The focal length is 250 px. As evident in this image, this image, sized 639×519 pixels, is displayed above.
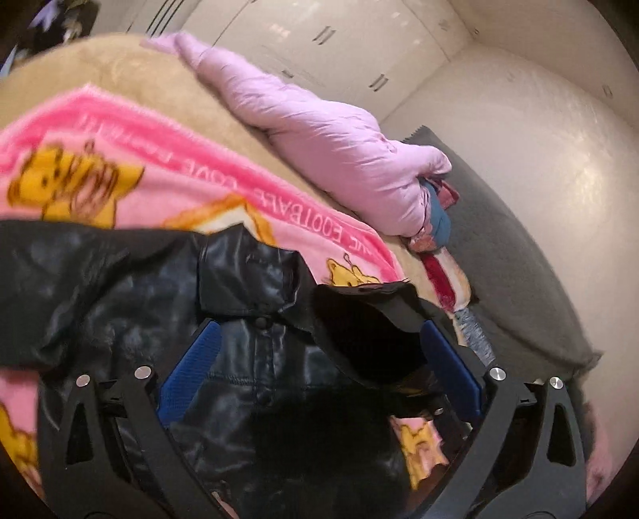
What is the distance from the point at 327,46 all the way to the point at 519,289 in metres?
2.531

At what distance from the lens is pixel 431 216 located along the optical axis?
100.3cm

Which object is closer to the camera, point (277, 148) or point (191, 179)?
point (191, 179)

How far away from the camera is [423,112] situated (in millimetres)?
2104

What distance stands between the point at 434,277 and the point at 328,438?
981 millimetres

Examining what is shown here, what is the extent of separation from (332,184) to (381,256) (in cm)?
27.5

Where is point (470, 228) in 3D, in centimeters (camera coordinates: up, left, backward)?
(16.2, -93.3, -131.5)

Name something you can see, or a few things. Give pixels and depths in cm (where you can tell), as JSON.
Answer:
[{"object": "tan cover", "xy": [132, 83]}, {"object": "pink cartoon-print blanket", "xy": [132, 175], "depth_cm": 26.8}]

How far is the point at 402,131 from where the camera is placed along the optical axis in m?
2.267

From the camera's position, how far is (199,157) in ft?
1.405

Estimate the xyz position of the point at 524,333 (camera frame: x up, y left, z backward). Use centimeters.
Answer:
(-40.6, -104.9, -88.2)

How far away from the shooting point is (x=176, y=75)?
2.090ft

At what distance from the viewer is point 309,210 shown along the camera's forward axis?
57.1cm

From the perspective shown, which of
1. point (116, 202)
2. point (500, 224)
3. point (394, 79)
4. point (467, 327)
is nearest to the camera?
point (116, 202)

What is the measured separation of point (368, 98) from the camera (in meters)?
2.277

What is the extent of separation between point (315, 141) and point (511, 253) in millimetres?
1228

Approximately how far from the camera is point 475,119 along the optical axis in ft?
5.301

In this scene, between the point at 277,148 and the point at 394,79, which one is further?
the point at 394,79
